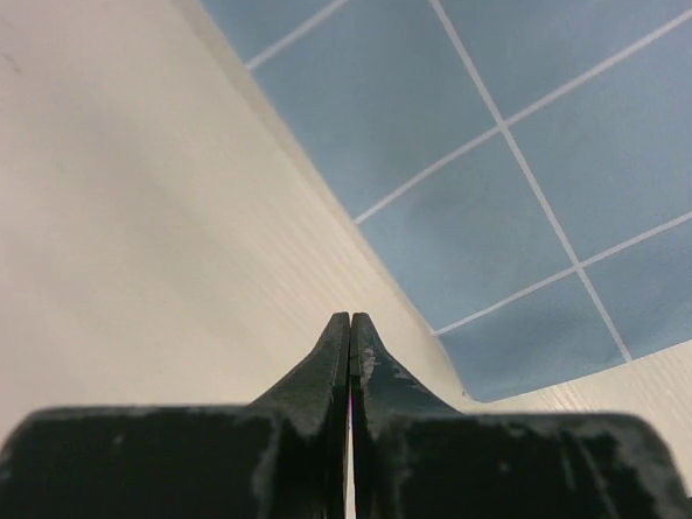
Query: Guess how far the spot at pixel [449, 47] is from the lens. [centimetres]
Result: 19.0
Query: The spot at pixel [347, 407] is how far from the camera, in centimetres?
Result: 8.1
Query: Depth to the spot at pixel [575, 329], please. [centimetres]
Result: 24.0
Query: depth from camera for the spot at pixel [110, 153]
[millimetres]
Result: 235
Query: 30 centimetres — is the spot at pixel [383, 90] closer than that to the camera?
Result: Yes.
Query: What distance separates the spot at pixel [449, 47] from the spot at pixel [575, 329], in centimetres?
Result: 15.8
